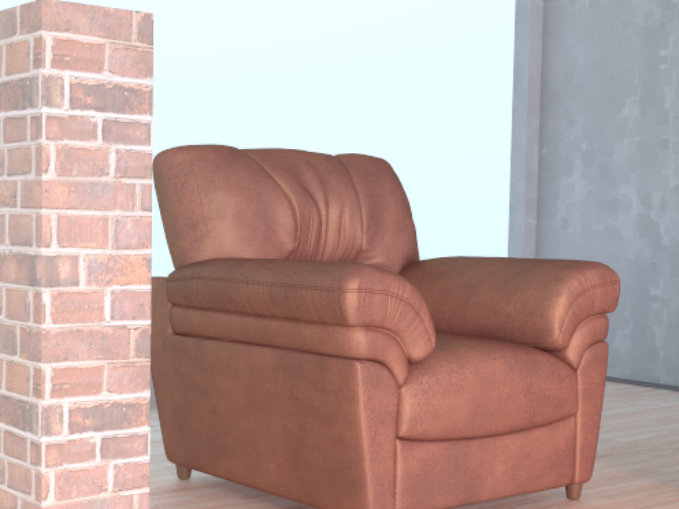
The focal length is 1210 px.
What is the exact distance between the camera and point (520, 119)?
591 centimetres

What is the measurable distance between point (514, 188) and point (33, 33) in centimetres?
422

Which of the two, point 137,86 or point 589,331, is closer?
point 137,86

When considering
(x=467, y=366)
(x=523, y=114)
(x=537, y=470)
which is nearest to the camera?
(x=467, y=366)

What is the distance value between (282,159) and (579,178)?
2650mm

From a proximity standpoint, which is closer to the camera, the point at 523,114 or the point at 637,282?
the point at 637,282

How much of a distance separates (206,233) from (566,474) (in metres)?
1.12

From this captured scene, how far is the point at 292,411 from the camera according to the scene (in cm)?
281

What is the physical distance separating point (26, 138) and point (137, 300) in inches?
12.5

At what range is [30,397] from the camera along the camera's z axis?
1.96m

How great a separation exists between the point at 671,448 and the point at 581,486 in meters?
0.90

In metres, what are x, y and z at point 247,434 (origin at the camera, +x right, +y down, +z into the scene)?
(-0.23, 0.44, 2.98)

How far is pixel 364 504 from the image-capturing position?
2.67m

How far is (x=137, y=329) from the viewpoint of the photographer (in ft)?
6.67

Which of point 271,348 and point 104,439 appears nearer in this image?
point 104,439

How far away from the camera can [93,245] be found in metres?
1.98

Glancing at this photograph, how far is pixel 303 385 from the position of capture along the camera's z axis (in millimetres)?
2768

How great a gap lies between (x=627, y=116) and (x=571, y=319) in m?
2.69

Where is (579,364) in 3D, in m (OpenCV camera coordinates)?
(0.62, 0.28, 3.11)

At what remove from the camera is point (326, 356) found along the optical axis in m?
2.70

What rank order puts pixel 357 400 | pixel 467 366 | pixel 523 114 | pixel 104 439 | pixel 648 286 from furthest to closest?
pixel 523 114 → pixel 648 286 → pixel 467 366 → pixel 357 400 → pixel 104 439

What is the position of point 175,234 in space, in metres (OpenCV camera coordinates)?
(-0.43, -0.05, 3.20)

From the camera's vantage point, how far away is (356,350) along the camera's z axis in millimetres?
2626
